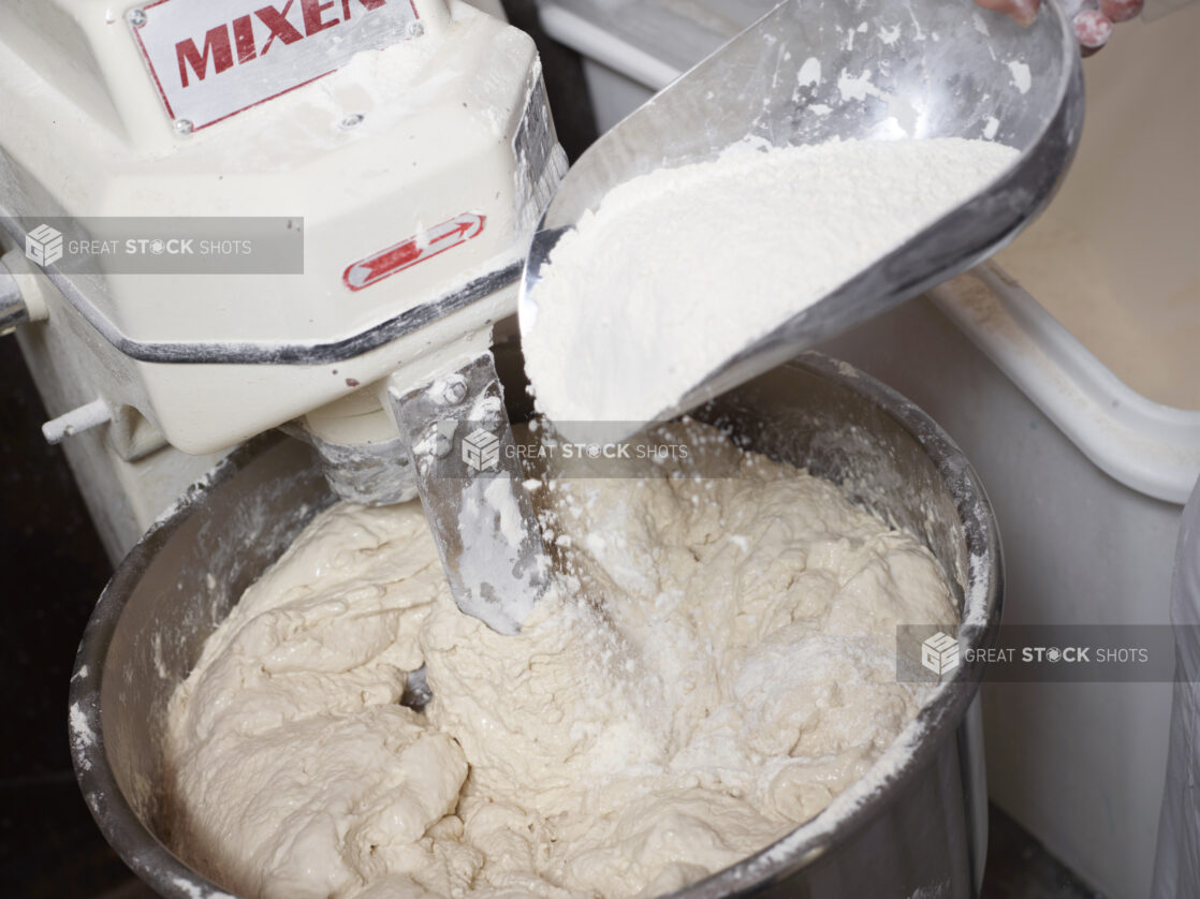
How much distance separates the camera from the red arrow decal in millimetres?
Answer: 952 millimetres
